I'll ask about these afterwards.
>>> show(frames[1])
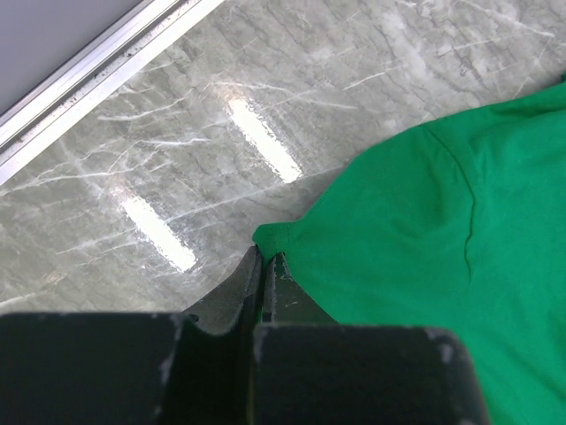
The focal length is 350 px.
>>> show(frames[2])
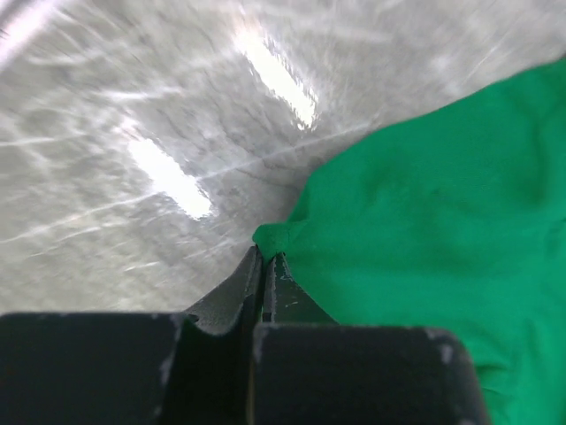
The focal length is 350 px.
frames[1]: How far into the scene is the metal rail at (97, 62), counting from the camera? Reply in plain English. Maybe 219 millimetres.
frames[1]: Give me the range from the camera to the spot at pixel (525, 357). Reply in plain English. Its depth is about 249 millimetres.
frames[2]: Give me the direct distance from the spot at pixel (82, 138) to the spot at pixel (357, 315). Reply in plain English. ~171 millimetres
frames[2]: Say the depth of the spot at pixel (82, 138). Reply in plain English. About 167 millimetres from the camera.
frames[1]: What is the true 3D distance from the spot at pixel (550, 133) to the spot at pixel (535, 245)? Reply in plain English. About 80 millimetres apart.
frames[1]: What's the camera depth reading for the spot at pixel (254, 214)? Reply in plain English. It's 236 millimetres away.
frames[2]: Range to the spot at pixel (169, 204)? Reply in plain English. It's roughly 178 millimetres from the lens.
